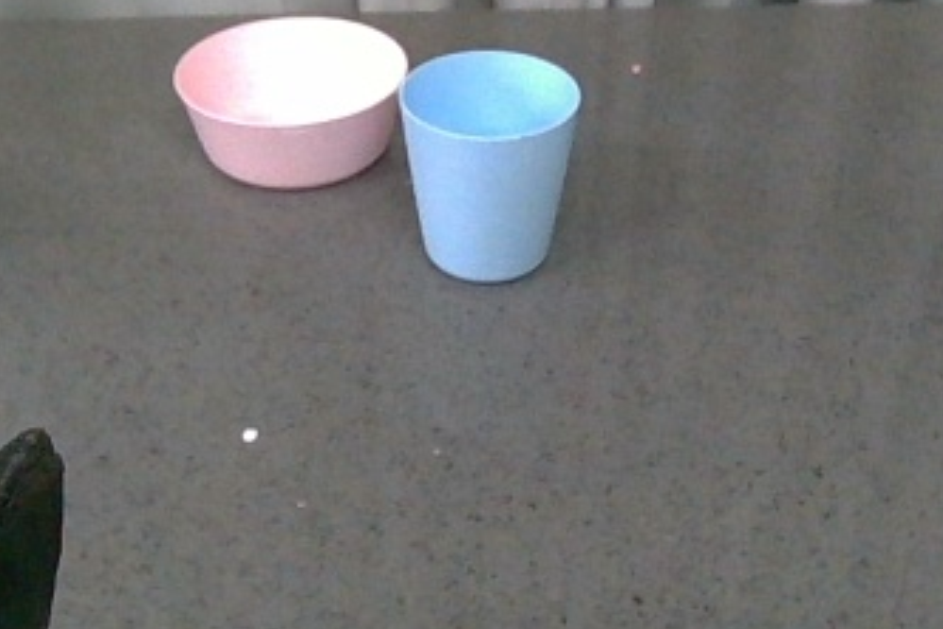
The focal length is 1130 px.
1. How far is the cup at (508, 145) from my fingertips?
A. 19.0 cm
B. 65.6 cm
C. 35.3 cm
C
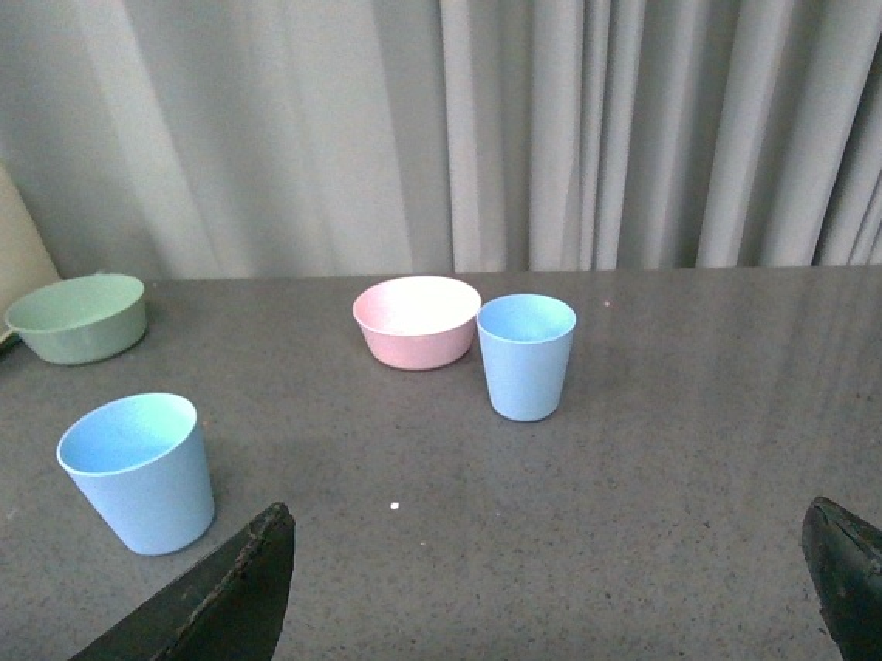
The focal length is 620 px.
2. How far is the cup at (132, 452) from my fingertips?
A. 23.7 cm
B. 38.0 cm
B
